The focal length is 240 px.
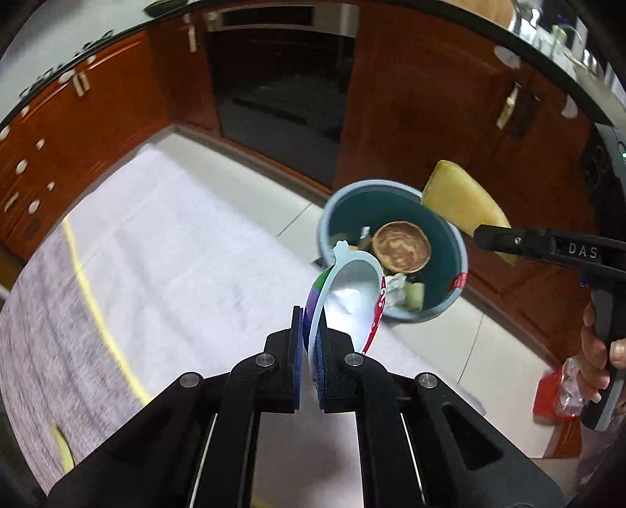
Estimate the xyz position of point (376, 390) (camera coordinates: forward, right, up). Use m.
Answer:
(0.061, 0.021, -0.041)

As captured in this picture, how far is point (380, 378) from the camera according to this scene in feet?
0.218

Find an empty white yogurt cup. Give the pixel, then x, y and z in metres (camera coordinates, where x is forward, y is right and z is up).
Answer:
(352, 296), at (0.128, 0.025, -0.023)

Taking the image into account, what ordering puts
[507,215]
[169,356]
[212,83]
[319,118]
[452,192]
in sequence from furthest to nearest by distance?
[212,83]
[319,118]
[507,215]
[169,356]
[452,192]

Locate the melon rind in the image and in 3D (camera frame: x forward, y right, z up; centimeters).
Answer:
(461, 199), at (15.2, 11.7, 4.1)

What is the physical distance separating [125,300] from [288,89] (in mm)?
659

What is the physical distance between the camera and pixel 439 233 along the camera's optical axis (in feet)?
1.211

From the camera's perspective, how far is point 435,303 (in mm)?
310

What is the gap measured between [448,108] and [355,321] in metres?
0.489

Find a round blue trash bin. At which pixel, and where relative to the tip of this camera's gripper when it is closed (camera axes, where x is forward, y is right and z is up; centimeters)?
[457,251], offset (19.7, 23.8, 3.9)

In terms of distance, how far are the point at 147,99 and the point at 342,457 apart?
1.520 m

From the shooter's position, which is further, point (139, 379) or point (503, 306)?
point (503, 306)

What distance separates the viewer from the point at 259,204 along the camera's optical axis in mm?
909

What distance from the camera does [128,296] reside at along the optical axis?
0.201 meters

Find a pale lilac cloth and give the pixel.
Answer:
(157, 254)

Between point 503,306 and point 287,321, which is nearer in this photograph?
point 287,321

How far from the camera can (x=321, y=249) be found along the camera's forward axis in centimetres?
29.7

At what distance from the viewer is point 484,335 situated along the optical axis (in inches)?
25.74

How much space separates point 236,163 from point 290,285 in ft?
3.225

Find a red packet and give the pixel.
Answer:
(555,394)

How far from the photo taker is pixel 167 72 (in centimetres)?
78.9

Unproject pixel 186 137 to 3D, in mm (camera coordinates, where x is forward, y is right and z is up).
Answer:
(1163, -703, 680)
